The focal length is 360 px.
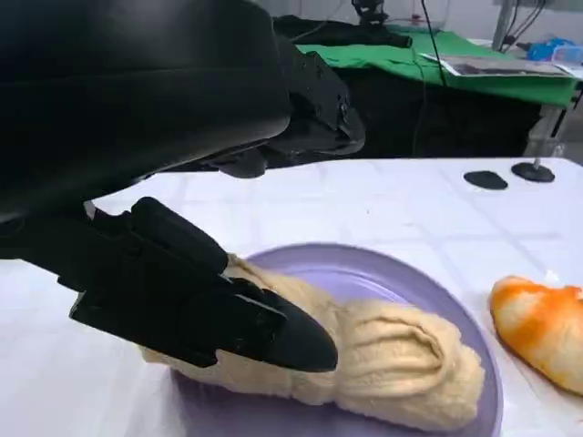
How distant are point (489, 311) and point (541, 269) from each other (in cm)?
9.3

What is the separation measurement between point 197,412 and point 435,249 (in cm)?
26.2

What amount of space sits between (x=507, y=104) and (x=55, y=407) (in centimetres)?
89.1

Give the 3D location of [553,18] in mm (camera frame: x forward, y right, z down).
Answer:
(1577, 1142, -899)

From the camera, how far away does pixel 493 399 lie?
0.653 ft

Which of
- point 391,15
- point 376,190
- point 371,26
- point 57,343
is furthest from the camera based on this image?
point 391,15

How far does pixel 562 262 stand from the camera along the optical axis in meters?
0.34

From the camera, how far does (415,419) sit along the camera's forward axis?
18.3 centimetres

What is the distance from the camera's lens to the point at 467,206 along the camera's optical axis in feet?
1.43

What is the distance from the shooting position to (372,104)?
2.506 ft

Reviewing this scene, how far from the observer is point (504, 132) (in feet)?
2.61

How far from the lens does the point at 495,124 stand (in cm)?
78.5

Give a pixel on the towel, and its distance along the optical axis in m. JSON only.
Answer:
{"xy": [383, 360], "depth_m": 0.178}

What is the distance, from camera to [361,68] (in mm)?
728

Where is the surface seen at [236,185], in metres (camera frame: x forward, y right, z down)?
(0.468, -0.078, -0.045)

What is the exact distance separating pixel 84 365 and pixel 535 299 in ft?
1.04

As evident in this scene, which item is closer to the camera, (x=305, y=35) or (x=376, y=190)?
(x=376, y=190)

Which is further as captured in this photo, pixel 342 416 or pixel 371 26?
pixel 371 26
